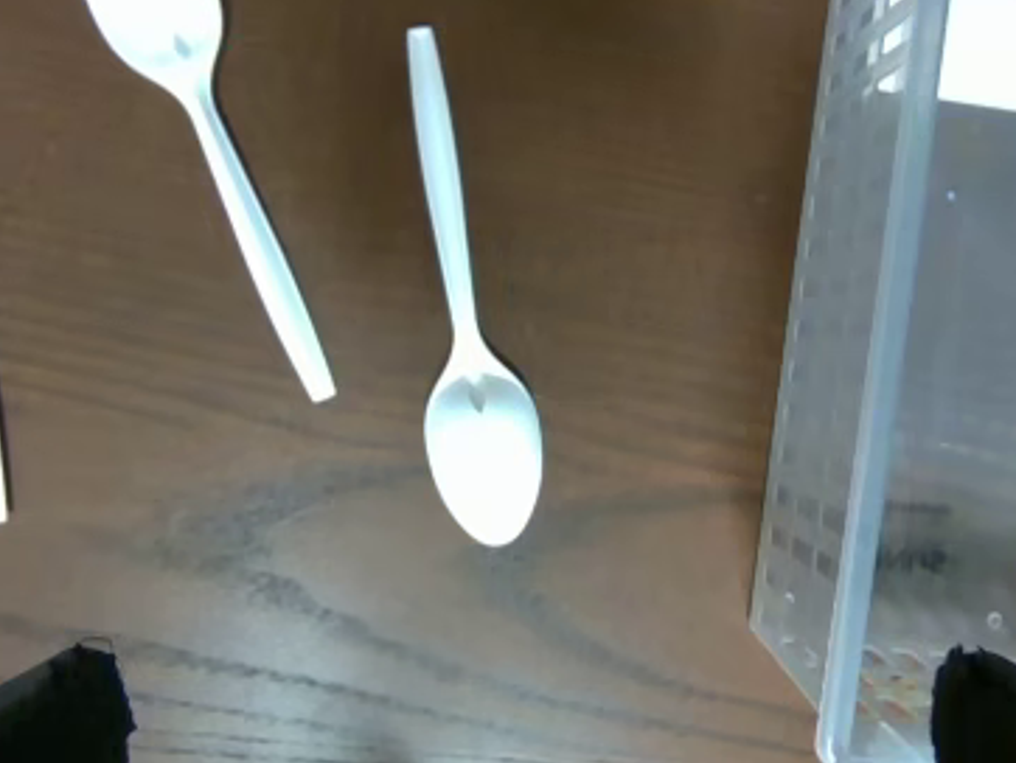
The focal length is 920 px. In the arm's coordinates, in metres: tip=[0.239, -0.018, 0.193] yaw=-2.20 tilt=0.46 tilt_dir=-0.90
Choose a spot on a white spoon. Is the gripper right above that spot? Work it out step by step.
White spoon: pixel (486, 447)
Going straight down, the gripper lands at: (435, 470)
Error right in the image: about 0.017 m
Error up in the image: about 0.007 m
Image right, in the arm's axes = (cos(yaw), sin(yaw)) = (cos(-2.20), sin(-2.20)) = (-0.589, -0.808)
Image up, in the arm's axes = (-sin(yaw), cos(yaw)) = (0.808, -0.589)
Move = error right * image right + error up * image up = 0.017 * (-0.589, -0.808) + 0.007 * (0.808, -0.589) = (-0.004, -0.018) m
New position = tip + move = (0.239, -0.018) + (-0.004, -0.018) = (0.235, -0.036) m
Distance to move = sqrt((-0.004)^2 + (-0.018)^2) = 0.018 m
Lined up (within 0.02 m)? 0.018 < 0.02, so yes
